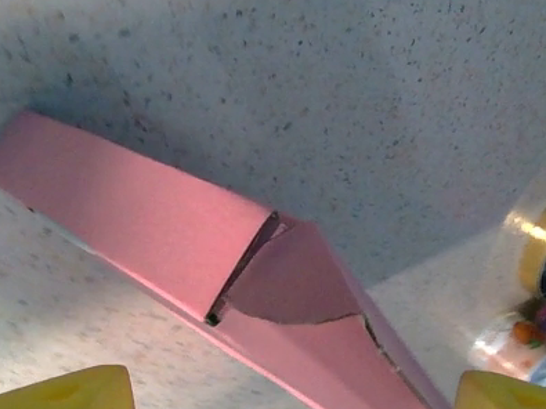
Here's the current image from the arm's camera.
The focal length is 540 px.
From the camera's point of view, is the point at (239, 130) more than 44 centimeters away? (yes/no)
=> no
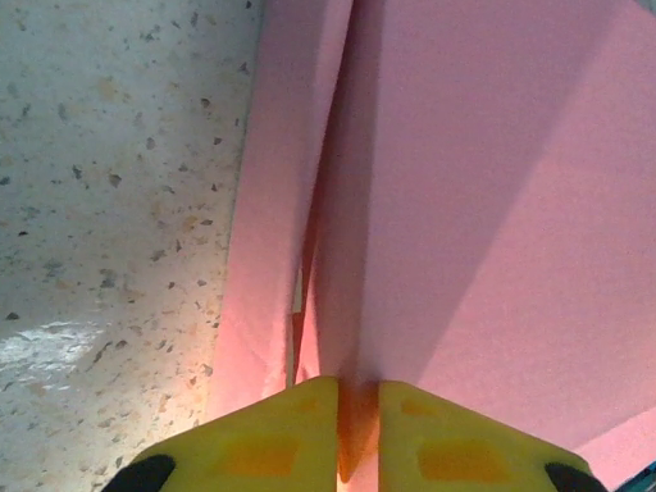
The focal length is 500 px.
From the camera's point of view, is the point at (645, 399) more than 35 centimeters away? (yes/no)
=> no
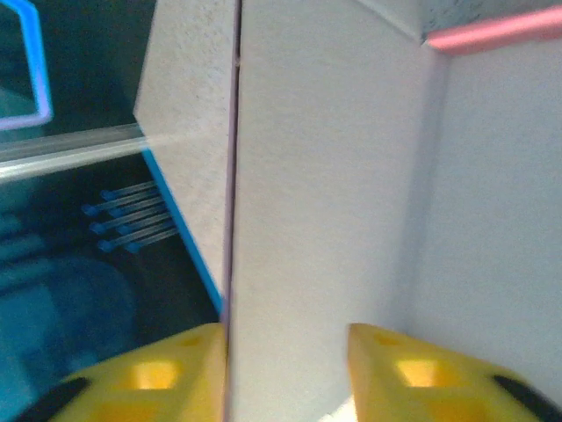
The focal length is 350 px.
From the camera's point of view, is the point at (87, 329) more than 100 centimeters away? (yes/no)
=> no
